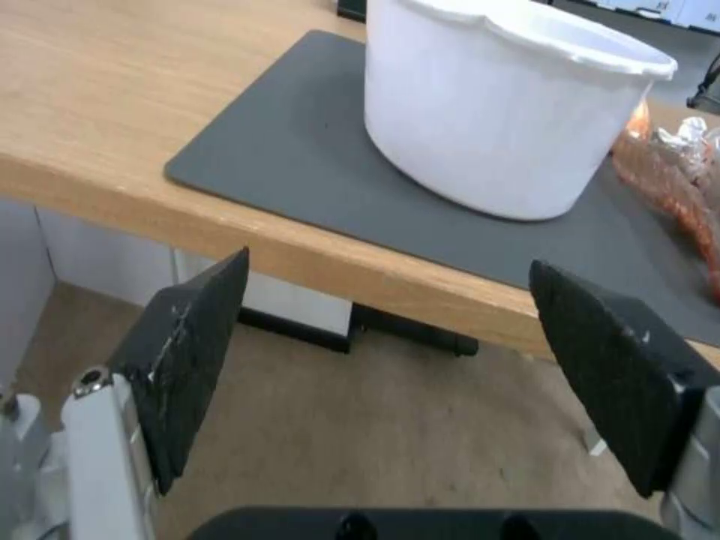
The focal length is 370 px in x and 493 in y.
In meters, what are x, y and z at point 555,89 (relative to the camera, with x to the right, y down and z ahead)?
(0.116, -0.081, 0.214)

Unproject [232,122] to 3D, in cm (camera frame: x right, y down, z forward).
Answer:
(-10.4, -9.3, 30.2)

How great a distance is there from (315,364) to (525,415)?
0.703m

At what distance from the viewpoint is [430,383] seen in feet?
3.983

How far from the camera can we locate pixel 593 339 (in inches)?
3.72

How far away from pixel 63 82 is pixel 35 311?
1.052 m

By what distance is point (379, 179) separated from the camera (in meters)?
0.283

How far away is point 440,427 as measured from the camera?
1.118 m

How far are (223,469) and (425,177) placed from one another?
89.8 cm

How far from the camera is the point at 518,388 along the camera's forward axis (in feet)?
4.157

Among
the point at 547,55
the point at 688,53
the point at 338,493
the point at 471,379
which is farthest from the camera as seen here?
the point at 688,53

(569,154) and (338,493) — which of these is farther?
(338,493)

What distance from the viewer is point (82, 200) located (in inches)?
9.16

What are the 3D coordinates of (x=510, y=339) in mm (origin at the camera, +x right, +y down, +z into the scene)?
(93, 31, 225)

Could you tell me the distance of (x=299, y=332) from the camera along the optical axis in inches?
47.93

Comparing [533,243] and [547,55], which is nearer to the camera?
[547,55]

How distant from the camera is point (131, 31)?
400 mm

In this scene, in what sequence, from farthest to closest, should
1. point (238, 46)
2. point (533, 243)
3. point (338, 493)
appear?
point (338, 493) > point (238, 46) > point (533, 243)

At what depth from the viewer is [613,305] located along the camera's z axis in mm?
92

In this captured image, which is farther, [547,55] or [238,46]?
[238,46]

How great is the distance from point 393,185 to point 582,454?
1.200 metres

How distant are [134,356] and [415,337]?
1276 mm
